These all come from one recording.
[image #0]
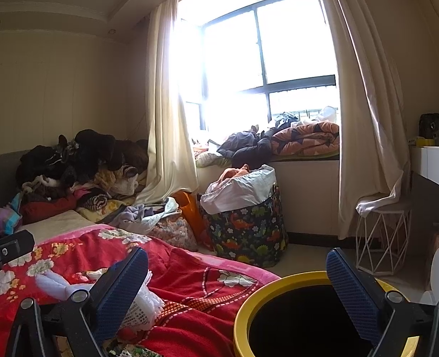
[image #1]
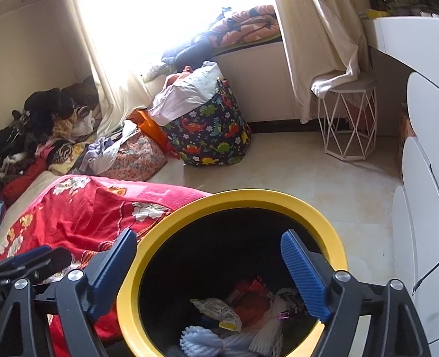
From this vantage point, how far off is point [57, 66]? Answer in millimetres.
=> ~1776 mm.
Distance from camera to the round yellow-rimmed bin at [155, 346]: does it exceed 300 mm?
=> No.
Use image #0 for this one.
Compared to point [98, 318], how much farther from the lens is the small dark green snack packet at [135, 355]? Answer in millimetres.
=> ~135 mm.
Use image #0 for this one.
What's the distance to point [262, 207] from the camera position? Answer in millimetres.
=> ~1263 mm.
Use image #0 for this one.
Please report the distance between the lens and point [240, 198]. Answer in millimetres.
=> ~1257 mm.
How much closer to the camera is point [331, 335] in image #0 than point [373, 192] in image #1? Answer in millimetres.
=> 484 mm.
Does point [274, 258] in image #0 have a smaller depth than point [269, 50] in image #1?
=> No.
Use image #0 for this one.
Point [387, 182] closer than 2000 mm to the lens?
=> Yes.
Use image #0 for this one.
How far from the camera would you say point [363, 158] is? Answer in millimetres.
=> ~1089 mm.
